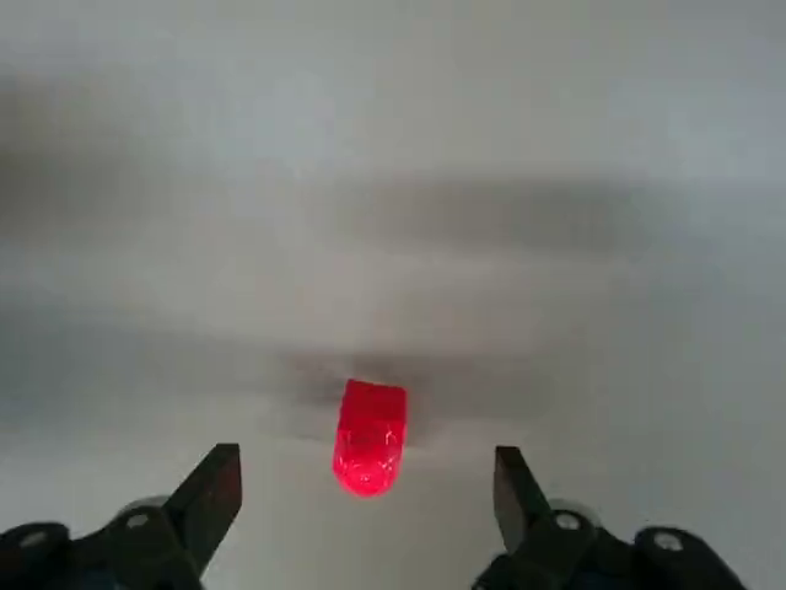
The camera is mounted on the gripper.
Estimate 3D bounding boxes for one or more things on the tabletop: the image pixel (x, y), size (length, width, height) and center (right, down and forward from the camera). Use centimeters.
1. red plastic block: [371, 432]; [2.8, 2.8, 5.3]; [-1.0, 6.1, 21.5] cm

